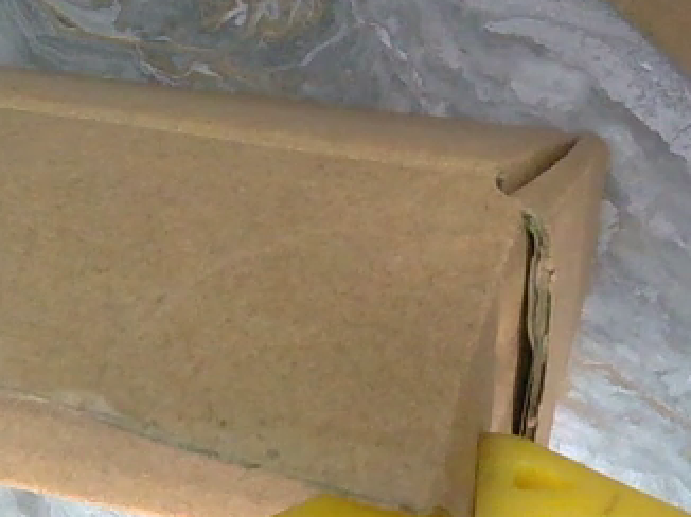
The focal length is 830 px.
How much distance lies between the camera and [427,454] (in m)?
0.079

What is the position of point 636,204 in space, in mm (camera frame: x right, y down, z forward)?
(91, -17, 249)

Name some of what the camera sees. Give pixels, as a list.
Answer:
- box (140, 278)

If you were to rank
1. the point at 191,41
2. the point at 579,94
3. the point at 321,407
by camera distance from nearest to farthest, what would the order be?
the point at 321,407 → the point at 579,94 → the point at 191,41

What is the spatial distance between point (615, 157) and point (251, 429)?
0.195 metres

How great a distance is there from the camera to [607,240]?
25.5 centimetres

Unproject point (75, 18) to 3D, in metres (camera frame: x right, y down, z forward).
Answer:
(-0.096, -0.087, 0.305)

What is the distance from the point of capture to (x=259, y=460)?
82 millimetres

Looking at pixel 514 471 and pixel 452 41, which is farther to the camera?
pixel 452 41

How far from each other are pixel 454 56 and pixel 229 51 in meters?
0.079

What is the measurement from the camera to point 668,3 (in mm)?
230

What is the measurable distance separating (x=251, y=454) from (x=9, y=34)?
0.915ft

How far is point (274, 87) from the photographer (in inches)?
11.16

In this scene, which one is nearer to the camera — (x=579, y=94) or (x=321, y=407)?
(x=321, y=407)

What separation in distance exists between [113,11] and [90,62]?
2.0cm

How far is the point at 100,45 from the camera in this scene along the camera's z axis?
0.303m

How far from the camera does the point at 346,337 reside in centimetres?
8.9

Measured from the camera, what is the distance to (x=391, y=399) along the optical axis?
0.083m
